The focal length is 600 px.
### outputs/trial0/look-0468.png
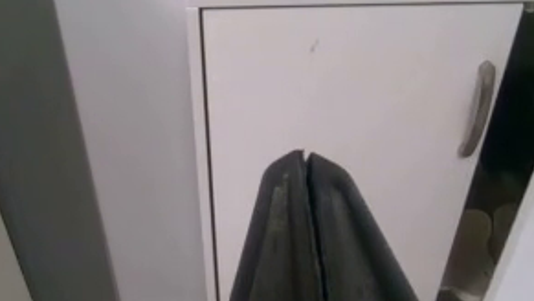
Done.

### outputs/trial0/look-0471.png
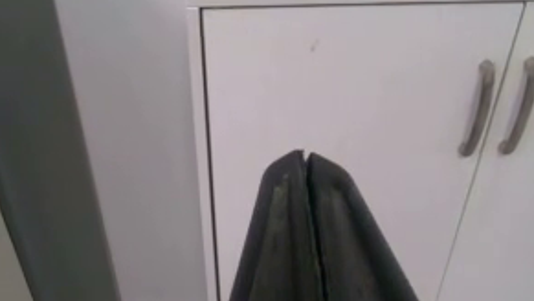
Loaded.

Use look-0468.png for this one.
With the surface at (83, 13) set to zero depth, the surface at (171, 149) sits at 111 mm.
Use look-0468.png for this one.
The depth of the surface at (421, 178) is 538 mm.
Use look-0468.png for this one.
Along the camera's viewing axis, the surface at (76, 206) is 735 mm out.
